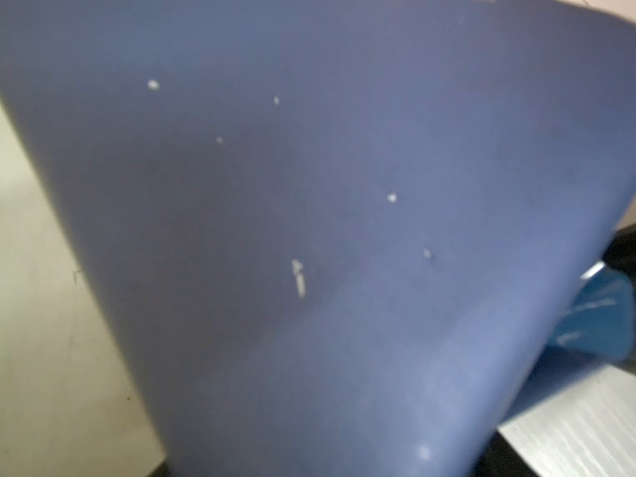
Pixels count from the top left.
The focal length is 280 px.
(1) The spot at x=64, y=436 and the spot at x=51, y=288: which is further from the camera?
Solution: the spot at x=51, y=288
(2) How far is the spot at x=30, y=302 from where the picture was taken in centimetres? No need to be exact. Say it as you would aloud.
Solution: twelve centimetres
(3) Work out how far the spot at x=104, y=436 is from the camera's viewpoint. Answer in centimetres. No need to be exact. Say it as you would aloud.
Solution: ten centimetres
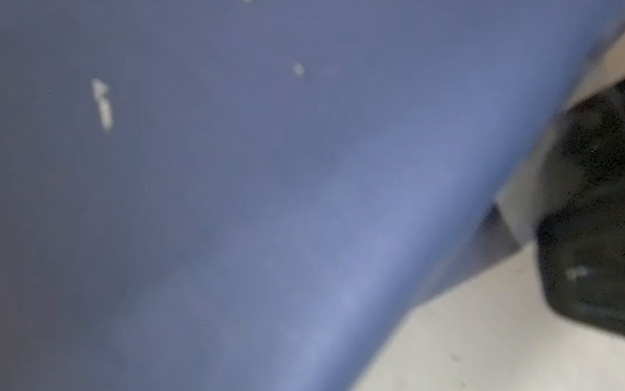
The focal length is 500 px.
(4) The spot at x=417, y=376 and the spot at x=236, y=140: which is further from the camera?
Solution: the spot at x=417, y=376
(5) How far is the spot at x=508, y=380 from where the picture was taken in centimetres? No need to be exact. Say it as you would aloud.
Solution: thirteen centimetres
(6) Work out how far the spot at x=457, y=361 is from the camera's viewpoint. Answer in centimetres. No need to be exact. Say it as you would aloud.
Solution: thirteen centimetres
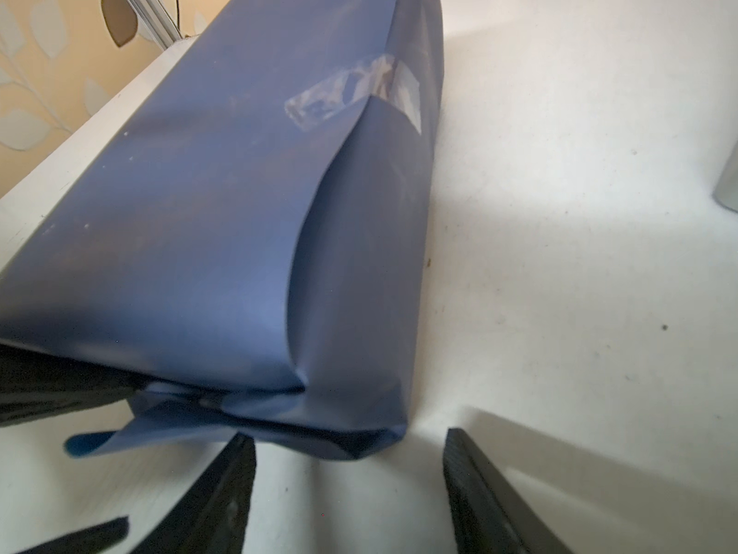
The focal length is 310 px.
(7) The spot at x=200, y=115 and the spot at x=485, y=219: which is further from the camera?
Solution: the spot at x=485, y=219
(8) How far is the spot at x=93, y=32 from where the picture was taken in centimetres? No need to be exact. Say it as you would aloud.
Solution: forty-eight centimetres
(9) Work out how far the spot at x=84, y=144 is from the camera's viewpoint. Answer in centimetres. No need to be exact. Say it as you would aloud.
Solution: thirty-nine centimetres
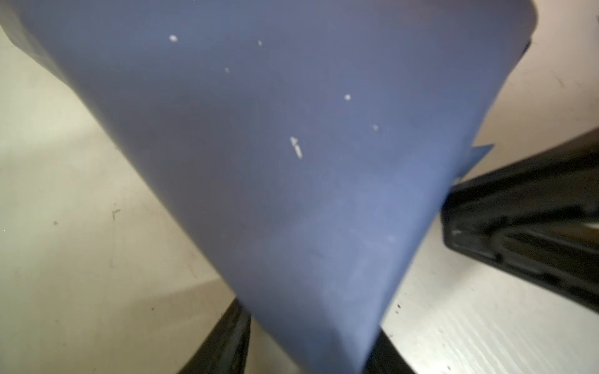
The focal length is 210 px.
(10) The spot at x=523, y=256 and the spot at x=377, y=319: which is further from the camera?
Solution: the spot at x=377, y=319
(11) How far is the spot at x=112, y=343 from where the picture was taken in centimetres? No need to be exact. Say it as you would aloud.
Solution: nine centimetres
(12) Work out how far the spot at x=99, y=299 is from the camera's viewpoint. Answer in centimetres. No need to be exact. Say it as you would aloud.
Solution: ten centimetres
